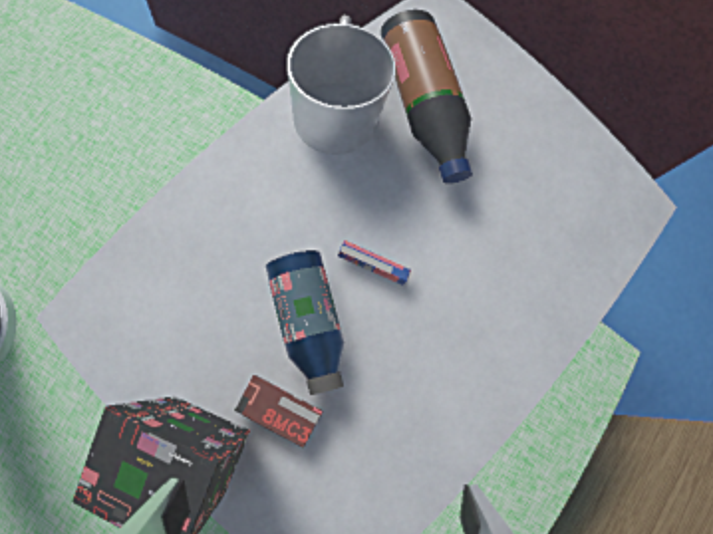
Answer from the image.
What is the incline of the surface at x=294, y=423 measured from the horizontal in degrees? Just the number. 0
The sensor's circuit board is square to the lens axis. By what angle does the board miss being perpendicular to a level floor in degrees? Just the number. 76
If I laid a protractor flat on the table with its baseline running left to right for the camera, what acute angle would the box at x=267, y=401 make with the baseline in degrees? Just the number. 28
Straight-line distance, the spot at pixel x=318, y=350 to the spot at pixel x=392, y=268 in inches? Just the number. 4.0
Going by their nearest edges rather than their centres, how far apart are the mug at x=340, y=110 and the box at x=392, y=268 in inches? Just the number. 3.6
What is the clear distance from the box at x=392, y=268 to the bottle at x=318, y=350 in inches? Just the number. 0.7
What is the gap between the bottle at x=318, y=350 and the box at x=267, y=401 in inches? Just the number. 0.3
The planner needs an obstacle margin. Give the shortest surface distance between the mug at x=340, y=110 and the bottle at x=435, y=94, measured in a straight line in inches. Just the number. 0.9
